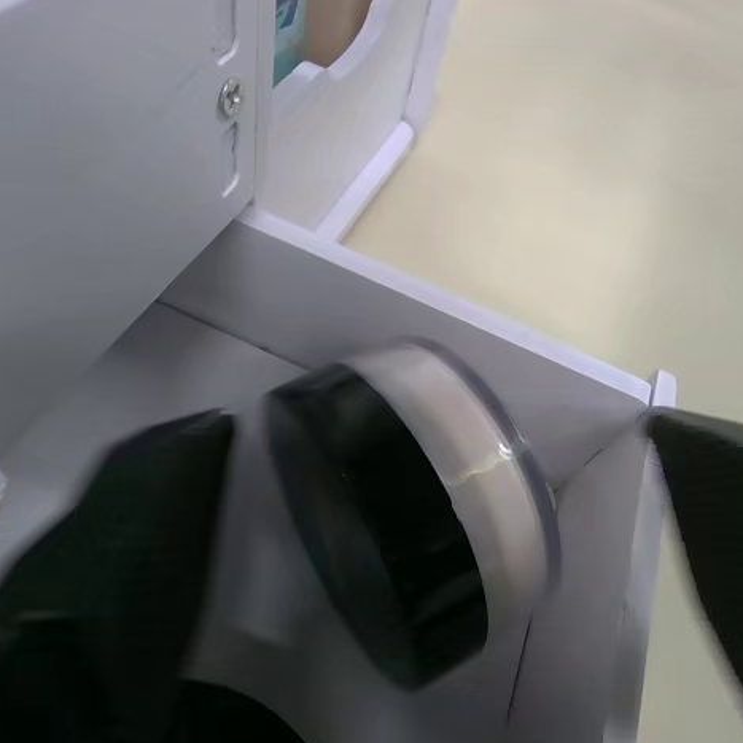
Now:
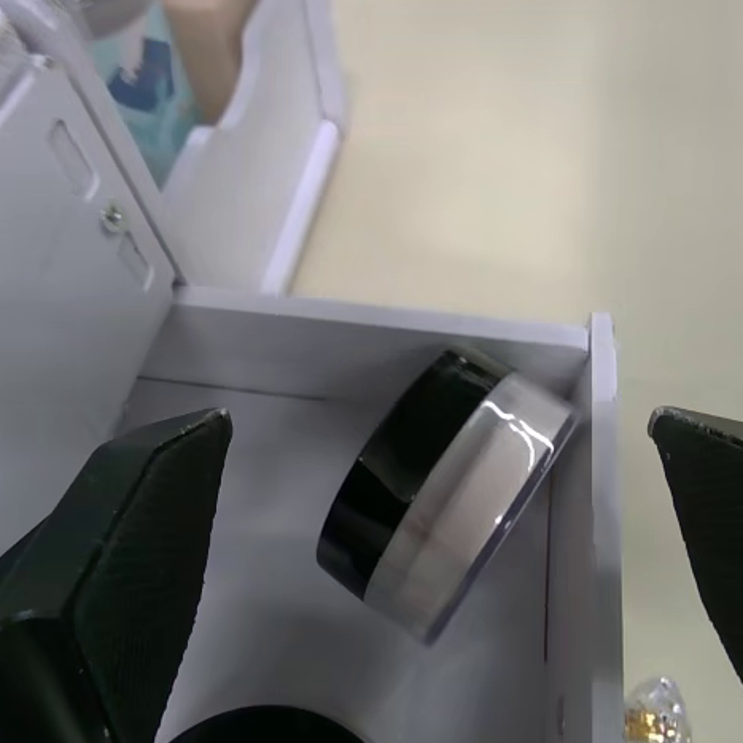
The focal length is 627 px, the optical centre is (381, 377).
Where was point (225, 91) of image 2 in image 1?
[333, 46]
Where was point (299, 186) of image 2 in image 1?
[365, 170]
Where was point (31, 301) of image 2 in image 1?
[132, 140]
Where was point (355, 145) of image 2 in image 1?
[420, 155]
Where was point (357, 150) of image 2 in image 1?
[420, 160]
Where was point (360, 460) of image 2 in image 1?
moved
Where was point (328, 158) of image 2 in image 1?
[397, 154]
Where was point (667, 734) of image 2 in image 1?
out of view
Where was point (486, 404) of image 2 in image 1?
moved
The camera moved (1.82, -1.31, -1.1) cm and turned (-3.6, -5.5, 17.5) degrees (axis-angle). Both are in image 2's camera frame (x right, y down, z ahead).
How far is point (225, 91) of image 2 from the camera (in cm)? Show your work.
In image 1: (333, 46)
Lens distortion: small
With the camera's turn undone = (333, 46) rotated by (3.6, 5.5, -17.5) degrees = (286, 20)
Shift in y = 20 − 91 = -71 px
Pixels from centre = 20 − 377 = -357 px
Depth = (focal length × move down − pixels from centre × move ahead) / shift = (627 × (-1.31) − (-357) × (-1.1)) / (-71) = (-821.37 − 392.7) / (-71) = -1214.07 / (-71) = 17.1 cm
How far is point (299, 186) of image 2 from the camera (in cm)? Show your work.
In image 1: (365, 170)
Lens distortion: small
With the camera's turn undone = (365, 170) rotated by (3.6, 5.5, -17.5) degrees = (356, 132)
Shift in x = 356 − 299 = 57 px
Pixels from centre = 356 − 381 = -25 px
Depth = (focal length × move right − pixels from centre × move ahead) / shift = (627 × 1.82 − (-25) × (-1.1)) / 57 = (1141.14 − 27.5) / 57 = 1113.64 / 57 = 19.5 cm
